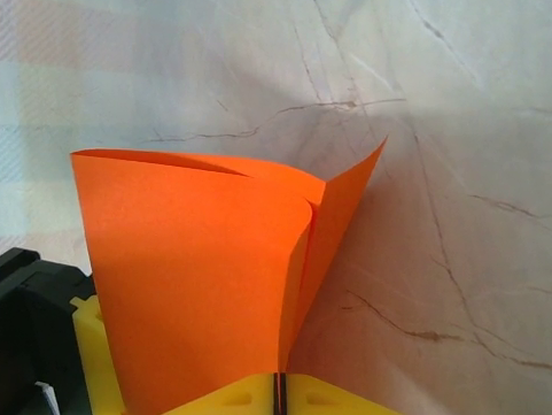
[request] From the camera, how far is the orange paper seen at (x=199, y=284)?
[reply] 11.2 cm.
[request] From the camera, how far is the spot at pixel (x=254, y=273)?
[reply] 10.5 cm.
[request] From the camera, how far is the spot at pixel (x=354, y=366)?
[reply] 11.1 cm.
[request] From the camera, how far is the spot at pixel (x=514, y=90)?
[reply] 7.7 cm.
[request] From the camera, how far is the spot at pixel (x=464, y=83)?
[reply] 8.4 cm.
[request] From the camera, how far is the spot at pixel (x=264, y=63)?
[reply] 12.6 cm.
